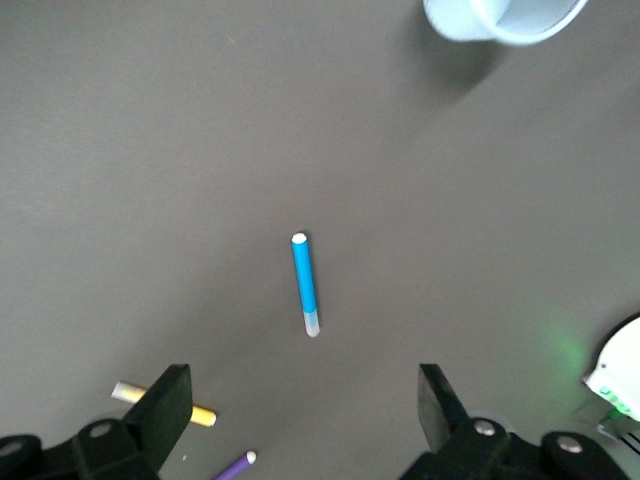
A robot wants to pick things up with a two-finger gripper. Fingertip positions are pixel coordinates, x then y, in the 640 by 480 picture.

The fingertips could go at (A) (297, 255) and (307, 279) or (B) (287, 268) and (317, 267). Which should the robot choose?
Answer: B

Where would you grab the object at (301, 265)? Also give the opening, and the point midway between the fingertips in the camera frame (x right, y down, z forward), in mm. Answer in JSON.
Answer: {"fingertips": [[289, 285], [321, 280]], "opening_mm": 37, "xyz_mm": [-19, 47, 437]}

